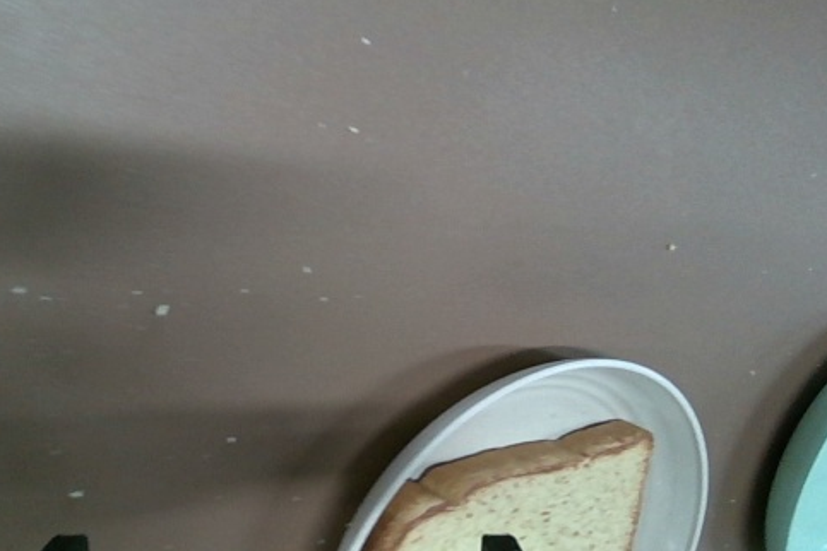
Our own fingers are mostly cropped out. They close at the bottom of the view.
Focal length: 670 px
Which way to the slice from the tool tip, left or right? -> Right.
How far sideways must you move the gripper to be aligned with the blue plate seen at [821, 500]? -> 12.3 inches right.
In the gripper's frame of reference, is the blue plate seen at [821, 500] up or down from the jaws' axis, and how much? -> 3.3 inches down.
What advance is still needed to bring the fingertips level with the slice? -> 4.3 inches.
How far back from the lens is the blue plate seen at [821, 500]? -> 15.9 inches.
